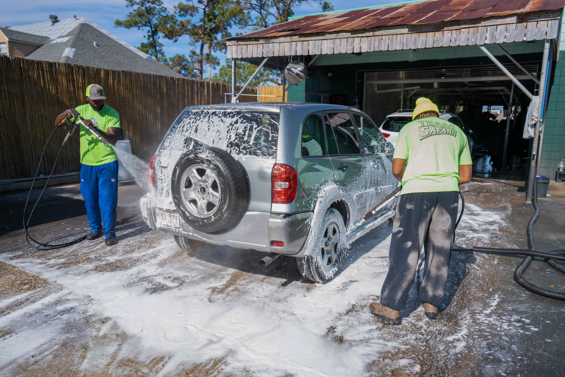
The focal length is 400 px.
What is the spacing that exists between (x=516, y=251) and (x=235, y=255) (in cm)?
325

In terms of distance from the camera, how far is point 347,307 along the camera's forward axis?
3.46 meters

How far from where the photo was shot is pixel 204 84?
1398cm

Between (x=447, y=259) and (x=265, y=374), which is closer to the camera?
(x=265, y=374)

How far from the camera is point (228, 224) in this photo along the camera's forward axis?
344 cm

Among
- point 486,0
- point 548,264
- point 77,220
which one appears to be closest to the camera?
point 548,264

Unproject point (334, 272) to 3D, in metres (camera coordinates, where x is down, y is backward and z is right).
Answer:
(0.86, -4.06, 0.53)

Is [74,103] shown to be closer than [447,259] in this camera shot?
No

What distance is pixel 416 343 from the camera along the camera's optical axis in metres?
2.92

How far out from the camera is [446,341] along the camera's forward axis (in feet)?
9.72

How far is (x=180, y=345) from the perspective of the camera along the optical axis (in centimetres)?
284

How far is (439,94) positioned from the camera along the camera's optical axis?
19.8 m

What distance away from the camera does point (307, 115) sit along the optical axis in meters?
3.81

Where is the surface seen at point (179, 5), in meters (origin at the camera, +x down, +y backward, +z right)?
(-14.19, -30.92, -7.98)

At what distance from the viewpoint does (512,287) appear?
3922 millimetres

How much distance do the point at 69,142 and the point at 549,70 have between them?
10.9 m

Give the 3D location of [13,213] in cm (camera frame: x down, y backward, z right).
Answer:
(41, -662, -448)

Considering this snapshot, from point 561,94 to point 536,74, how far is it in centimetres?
284

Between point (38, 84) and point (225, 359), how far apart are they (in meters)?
8.72

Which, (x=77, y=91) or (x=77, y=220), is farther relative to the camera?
(x=77, y=91)

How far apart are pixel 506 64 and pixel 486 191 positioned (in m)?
6.55

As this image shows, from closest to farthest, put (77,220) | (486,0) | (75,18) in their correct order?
(77,220) < (486,0) < (75,18)

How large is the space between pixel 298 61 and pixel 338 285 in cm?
968
